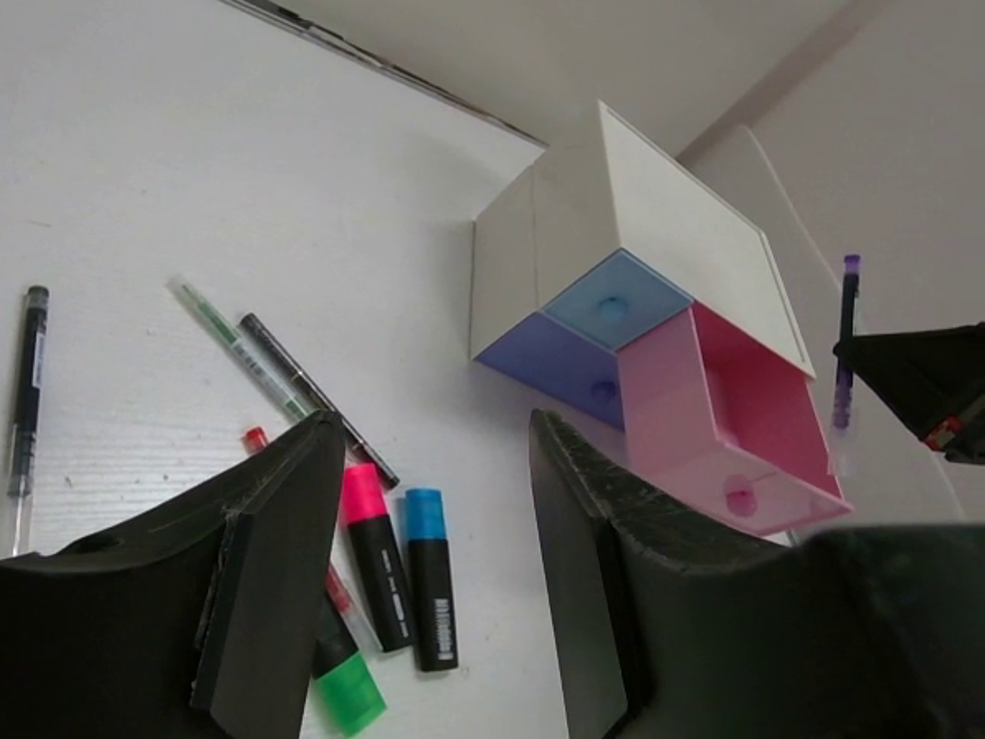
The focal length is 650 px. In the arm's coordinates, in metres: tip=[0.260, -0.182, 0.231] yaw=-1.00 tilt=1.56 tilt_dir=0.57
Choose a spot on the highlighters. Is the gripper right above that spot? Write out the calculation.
Highlighters: at (375, 551)
Spot straight below the gripper: (156, 635)
Error right in the picture ≈ 0.102 m
Error up in the picture ≈ 0.059 m
Picture right, in the arm's axes = (cos(yaw), sin(yaw)) = (cos(-1.00), sin(-1.00)) = (0.540, -0.841)
Picture up, in the arm's axes = (-sin(yaw), cos(yaw)) = (0.841, 0.540)
Move = error right · picture right + error up · picture up = 0.102 · (0.540, -0.841) + 0.059 · (0.841, 0.540) = (0.105, -0.054) m
Goal = tip + move = (0.260, -0.182) + (0.105, -0.054) = (0.365, -0.236) m
Length of the move = √(0.105² + (-0.054)²) = 0.118 m
Lined up (within 0.02 m)? 0.118 ≥ 0.02, so no
